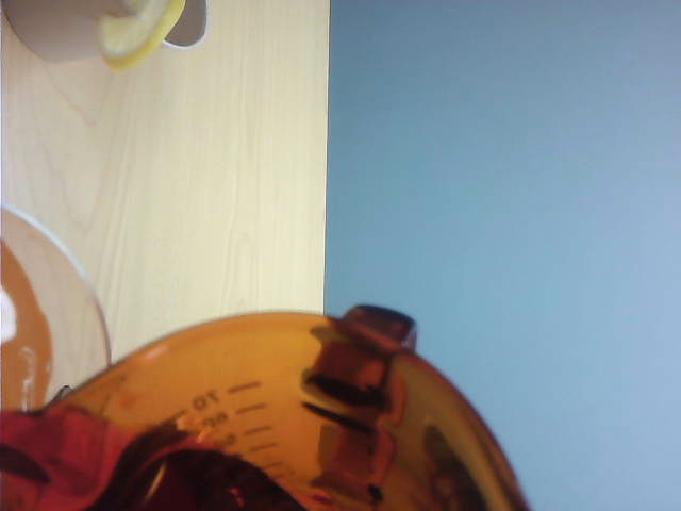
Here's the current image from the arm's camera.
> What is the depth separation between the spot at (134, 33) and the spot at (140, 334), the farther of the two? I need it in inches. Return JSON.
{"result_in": 5.0}
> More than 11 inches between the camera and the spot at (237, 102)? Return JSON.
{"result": true}
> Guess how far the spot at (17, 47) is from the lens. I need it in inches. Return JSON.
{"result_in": 11.1}
